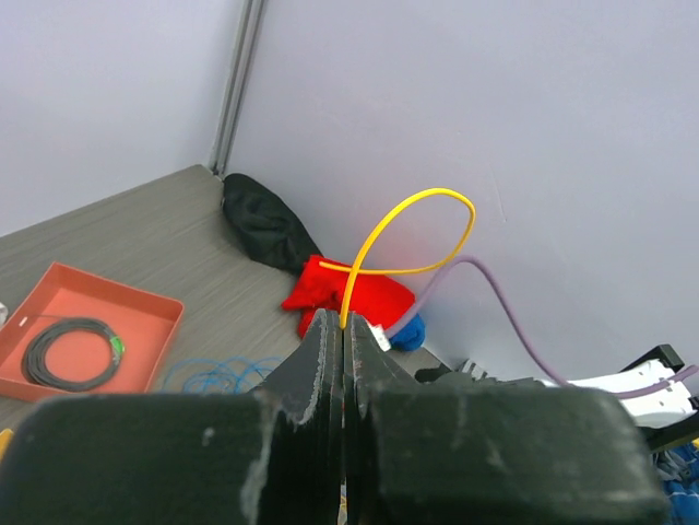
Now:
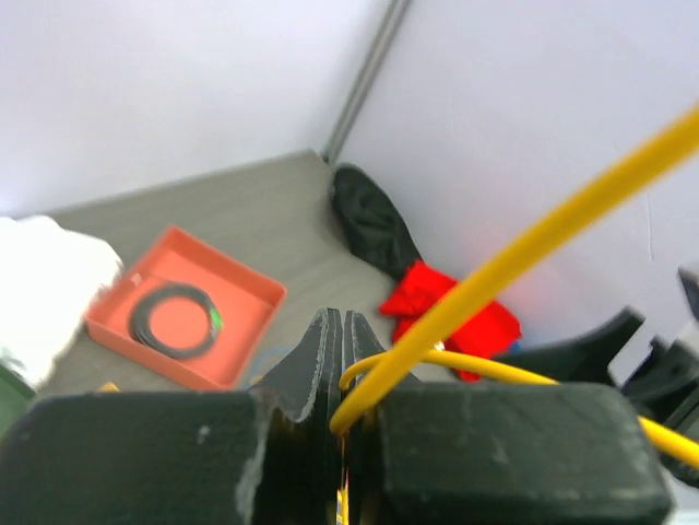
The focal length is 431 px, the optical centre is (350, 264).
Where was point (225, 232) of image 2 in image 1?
[116, 259]
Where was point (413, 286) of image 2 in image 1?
[310, 278]
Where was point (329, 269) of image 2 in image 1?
[229, 277]
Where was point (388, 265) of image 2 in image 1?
[286, 263]
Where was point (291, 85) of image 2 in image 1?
[159, 106]
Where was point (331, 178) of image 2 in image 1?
[221, 189]
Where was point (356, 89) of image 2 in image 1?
[229, 99]
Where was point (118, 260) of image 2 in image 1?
[2, 307]
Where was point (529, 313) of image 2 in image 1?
[421, 285]
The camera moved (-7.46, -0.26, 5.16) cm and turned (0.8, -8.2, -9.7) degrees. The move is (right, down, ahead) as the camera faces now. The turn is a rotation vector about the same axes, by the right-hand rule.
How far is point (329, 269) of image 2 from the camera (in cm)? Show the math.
Match in image 1: (229, 277)
Lens distortion: small
Corrected for the turn = (229, 277) rotated by (-0.8, 8.2, 9.7) degrees = (292, 268)
Disparity in x = 292 − 329 = -37 px
Pixels from centre = 292 − 350 = -58 px
Depth = (focal length × move right − pixels from centre × move ahead) ÷ disparity = (431 × (-7.46) − (-58) × 5.16) ÷ (-37) = (-3215.26 − (-299.28)) ÷ (-37) = -2915.98 ÷ (-37) = 78.8 cm
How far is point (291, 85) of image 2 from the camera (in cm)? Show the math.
Match in image 1: (159, 106)
Lens distortion: small
Corrected for the turn = (159, 106) rotated by (-0.8, 8.2, 9.7) degrees = (256, 97)
Disparity in x = 256 − 291 = -35 px
Pixels from centre = 256 − 350 = -94 px
Depth = (focal length × move right − pixels from centre × move ahead) ÷ disparity = (431 × (-7.46) − (-94) × 5.16) ÷ (-35) = (-3215.26 − (-485.04)) ÷ (-35) = -2730.22 ÷ (-35) = 78.0 cm
